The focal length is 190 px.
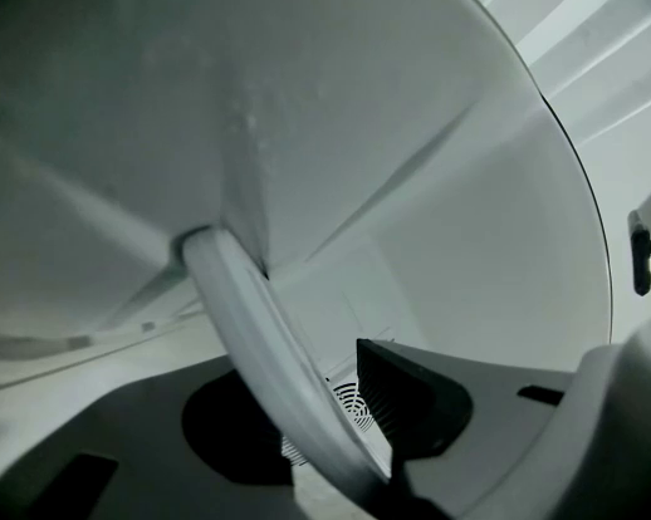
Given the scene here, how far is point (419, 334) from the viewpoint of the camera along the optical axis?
0.727ft

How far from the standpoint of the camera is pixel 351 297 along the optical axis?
206 millimetres

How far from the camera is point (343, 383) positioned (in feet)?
0.615

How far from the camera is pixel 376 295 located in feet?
0.700

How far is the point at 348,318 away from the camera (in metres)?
0.202

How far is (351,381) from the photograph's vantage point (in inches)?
7.50

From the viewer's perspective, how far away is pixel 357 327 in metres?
0.203
